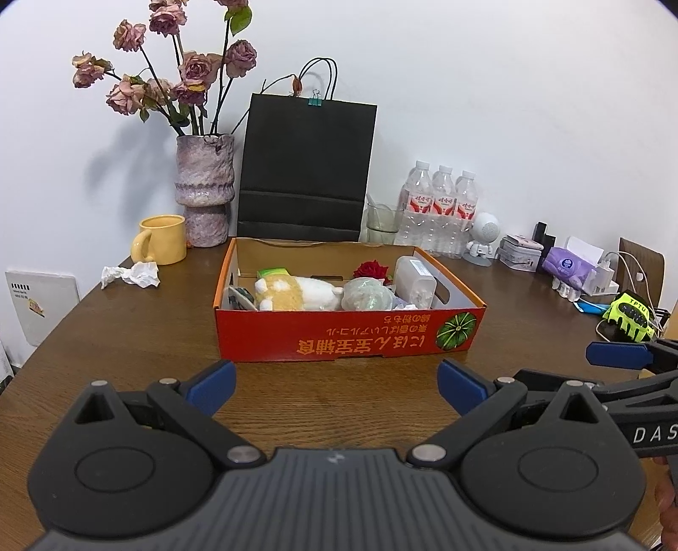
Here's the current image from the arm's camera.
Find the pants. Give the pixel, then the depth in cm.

I can't spot any pants.

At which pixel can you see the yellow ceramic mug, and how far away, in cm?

<163, 239>, 51.3 cm

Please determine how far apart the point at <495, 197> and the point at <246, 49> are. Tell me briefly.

That's roughly 70.0 cm.

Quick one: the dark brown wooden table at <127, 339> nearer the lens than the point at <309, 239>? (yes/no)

yes

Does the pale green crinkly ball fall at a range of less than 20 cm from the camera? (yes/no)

no

